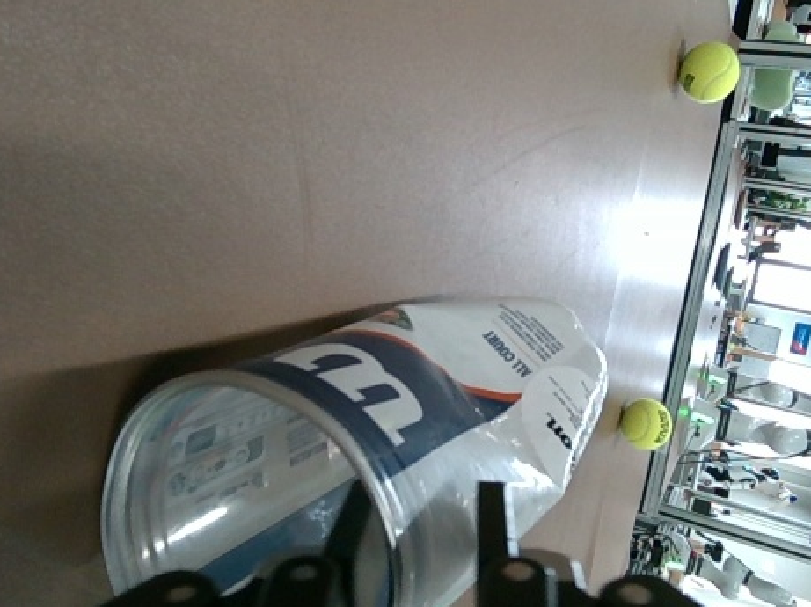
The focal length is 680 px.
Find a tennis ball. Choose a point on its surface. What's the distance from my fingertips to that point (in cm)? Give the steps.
Where the fingertips would meet: pixel (428, 545), depth ≈ 16.4 cm
Tennis ball: pixel (709, 67), depth ≈ 77.8 cm
Ahead = object depth - fingertip depth = 77.8 - 16.4 = 61.4 cm
Right of the fingertips ≈ 28.3 cm
Down from the fingertips ≈ -31.4 cm
Straight-line distance = √(ahead² + right² + down²) = √(61.4² + 28.3² + (-31.4)²) = 74.5 cm
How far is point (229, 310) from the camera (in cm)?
17.9
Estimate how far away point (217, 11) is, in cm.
15.4
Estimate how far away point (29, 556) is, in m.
0.138
